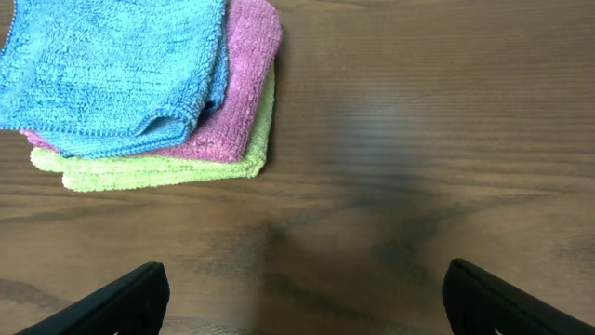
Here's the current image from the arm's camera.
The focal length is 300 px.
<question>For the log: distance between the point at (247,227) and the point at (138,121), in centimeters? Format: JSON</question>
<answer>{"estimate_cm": 8.9}</answer>
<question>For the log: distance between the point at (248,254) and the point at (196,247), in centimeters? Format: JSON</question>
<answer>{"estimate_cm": 3.4}</answer>
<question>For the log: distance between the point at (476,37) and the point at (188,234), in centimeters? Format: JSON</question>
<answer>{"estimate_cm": 26.5}</answer>
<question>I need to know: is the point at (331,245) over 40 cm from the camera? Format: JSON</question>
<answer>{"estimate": false}</answer>
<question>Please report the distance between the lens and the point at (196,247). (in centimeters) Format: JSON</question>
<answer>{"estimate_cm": 19.0}</answer>
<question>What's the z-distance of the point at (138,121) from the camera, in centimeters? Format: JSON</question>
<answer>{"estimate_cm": 16.4}</answer>
